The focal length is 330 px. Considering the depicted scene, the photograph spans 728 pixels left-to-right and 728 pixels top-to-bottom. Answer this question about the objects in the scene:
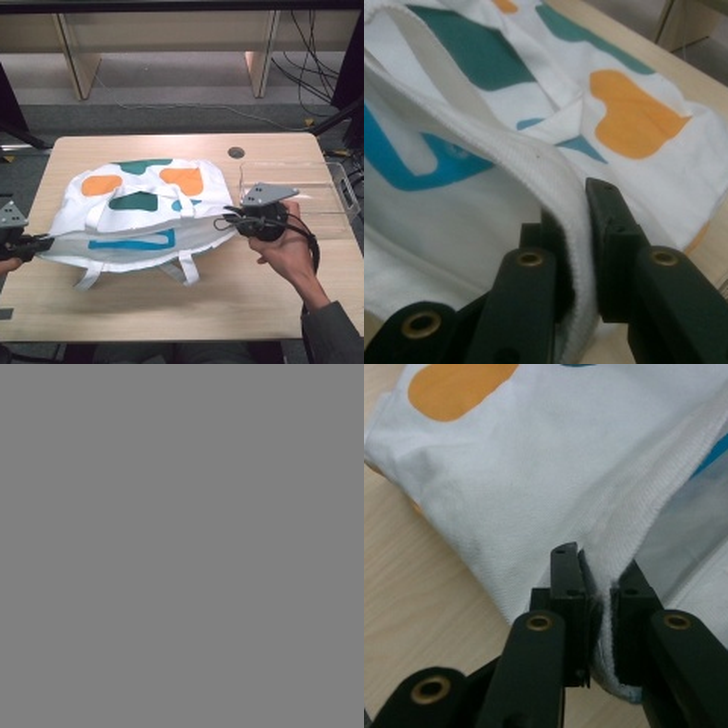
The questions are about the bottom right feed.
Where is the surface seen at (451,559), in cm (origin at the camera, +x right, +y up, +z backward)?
(-7.7, -1.1, -27.1)

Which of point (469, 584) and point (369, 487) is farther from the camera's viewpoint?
point (369, 487)

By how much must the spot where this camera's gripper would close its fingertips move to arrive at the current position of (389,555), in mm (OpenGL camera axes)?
(-145, -1, -166)

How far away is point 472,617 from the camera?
248 millimetres

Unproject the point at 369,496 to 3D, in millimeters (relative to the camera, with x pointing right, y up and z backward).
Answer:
(-162, 45, -310)

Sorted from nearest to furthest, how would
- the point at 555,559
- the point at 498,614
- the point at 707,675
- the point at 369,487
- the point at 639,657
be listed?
the point at 707,675
the point at 639,657
the point at 555,559
the point at 498,614
the point at 369,487

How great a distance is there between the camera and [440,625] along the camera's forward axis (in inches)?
9.79

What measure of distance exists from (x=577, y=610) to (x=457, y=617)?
189 mm

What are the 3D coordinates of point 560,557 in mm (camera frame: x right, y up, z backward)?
(5, -4, -109)

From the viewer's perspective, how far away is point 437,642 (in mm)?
243

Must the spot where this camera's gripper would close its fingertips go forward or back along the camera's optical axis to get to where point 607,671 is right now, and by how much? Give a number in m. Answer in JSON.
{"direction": "back", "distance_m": 0.030}

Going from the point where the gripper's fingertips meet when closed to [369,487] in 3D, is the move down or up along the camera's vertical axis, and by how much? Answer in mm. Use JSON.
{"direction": "up", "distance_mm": 62}

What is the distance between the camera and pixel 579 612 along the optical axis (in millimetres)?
79

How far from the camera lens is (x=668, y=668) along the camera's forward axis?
2.40 inches

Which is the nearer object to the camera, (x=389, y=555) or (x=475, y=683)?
(x=475, y=683)

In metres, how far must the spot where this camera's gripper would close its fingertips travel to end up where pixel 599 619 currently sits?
0.03

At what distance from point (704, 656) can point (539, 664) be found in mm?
30

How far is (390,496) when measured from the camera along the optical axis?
0.31 meters

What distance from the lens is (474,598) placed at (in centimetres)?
25.4

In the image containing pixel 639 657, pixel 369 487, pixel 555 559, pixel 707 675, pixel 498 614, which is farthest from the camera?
pixel 369 487

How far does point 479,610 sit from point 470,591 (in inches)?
0.66

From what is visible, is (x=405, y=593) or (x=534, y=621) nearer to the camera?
(x=534, y=621)

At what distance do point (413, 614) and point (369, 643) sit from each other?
3.6 cm

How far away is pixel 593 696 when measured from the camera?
0.21 meters

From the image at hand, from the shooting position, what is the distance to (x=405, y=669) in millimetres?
237
